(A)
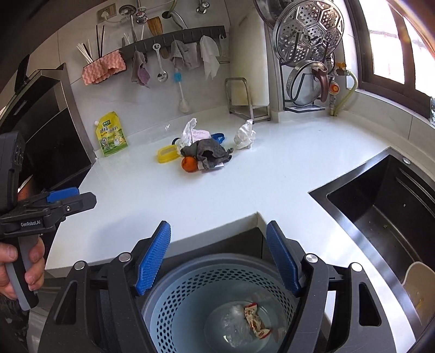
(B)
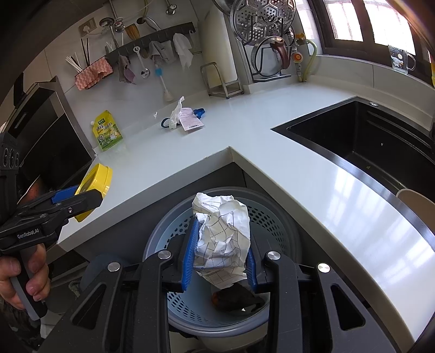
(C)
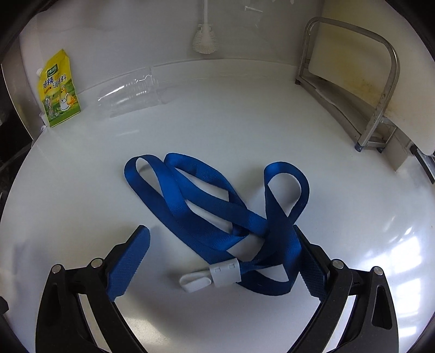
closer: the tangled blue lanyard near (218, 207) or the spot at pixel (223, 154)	The tangled blue lanyard near (218, 207).
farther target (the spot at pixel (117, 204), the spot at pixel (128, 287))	The spot at pixel (117, 204).
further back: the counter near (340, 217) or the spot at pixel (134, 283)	The counter near (340, 217).
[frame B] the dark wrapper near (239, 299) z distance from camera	0.340 m.
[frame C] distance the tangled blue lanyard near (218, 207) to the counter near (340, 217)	0.111 m.
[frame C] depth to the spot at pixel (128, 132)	0.188 m.
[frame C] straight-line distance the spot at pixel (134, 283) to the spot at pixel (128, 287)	0.006 m.
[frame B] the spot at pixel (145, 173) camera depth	0.337 m.
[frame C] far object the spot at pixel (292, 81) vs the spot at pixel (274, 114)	The spot at pixel (292, 81).
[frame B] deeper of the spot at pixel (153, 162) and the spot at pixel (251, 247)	The spot at pixel (153, 162).
